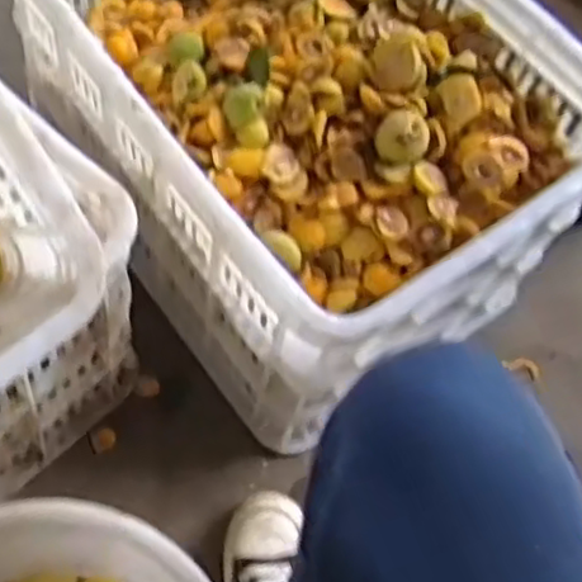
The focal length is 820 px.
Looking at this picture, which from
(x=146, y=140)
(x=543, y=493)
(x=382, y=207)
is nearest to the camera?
(x=543, y=493)

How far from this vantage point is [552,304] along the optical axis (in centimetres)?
97.9

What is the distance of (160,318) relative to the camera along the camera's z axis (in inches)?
33.61

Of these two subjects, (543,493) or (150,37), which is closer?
(543,493)

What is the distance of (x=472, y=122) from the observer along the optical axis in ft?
2.358

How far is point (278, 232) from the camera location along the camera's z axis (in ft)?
2.316

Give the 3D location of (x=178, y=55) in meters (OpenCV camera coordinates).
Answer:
(-0.110, -0.229, 0.788)

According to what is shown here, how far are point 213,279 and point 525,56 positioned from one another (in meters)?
0.344

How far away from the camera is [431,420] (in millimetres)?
374

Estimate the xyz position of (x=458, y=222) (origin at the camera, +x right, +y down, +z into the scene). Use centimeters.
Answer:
(13.6, -5.7, 69.1)

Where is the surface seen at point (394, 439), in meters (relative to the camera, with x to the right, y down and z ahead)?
(0.046, 0.067, 0.376)

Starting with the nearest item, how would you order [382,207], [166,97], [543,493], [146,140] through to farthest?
[543,493] < [146,140] < [382,207] < [166,97]

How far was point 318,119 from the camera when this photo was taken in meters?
0.722

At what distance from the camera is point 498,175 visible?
2.293 feet

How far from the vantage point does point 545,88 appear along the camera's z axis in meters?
0.750

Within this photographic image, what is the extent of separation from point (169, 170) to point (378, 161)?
0.641 feet

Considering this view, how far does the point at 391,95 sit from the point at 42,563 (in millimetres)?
499

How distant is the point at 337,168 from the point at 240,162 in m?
0.084

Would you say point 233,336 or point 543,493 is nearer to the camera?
point 543,493

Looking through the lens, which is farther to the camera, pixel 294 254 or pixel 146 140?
pixel 294 254

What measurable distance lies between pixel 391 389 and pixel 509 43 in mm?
487

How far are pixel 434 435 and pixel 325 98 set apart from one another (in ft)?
1.397

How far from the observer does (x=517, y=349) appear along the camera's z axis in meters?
0.940
